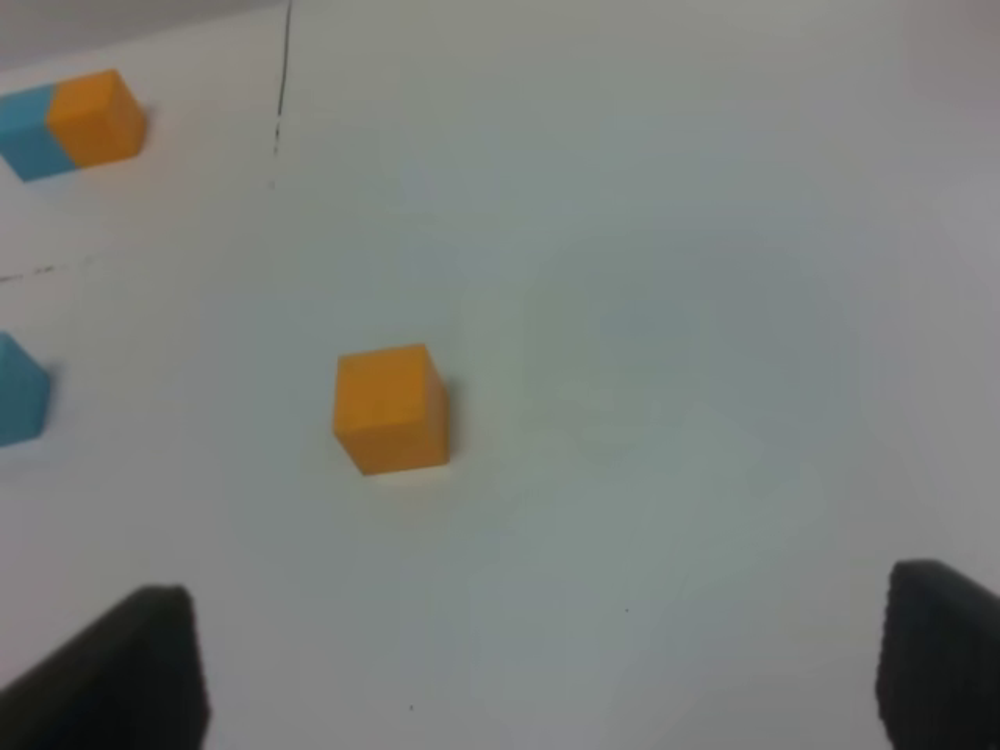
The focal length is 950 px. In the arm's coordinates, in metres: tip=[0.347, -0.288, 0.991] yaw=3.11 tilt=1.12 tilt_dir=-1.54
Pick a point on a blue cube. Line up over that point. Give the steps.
Blue cube: at (22, 378)
Going straight down, the gripper lands: below the image
Error right in the image ≈ -0.220 m
Error up in the image ≈ 0.216 m
Image right, in the arm's axes = (cos(yaw), sin(yaw)) = (cos(3.11), sin(3.11)) = (-1.000, 0.032)
Image up, in the arm's axes = (-sin(yaw), cos(yaw)) = (-0.032, -1.000)
Move = error right * image right + error up * image up = -0.220 * (-1.000, 0.032) + 0.216 * (-0.032, -1.000) = (0.213, -0.223) m
Goal = tip + move = (0.347, -0.288) + (0.213, -0.223) = (0.560, -0.511) m
Distance to move = sqrt(0.213^2 + (-0.223)^2) = 0.308 m
Lined up to begin with (within 0.02 m)? 0.308 >= 0.02, so no
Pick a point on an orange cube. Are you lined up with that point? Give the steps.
Orange cube: at (391, 405)
Going straight down, the gripper lands: below the image
Error right in the image ≈ -0.054 m
Error up in the image ≈ 0.164 m
Image right, in the arm's axes = (cos(yaw), sin(yaw)) = (cos(3.11), sin(3.11)) = (-1.000, 0.032)
Image up, in the arm's axes = (-sin(yaw), cos(yaw)) = (-0.032, -1.000)
Move = error right * image right + error up * image up = -0.054 * (-1.000, 0.032) + 0.164 * (-0.032, -1.000) = (0.049, -0.166) m
Goal = tip + move = (0.347, -0.288) + (0.049, -0.166) = (0.396, -0.454) m
Distance to move = sqrt(0.049^2 + (-0.166)^2) = 0.173 m
Lined up (within 0.02 m)? 0.173 >= 0.02, so no
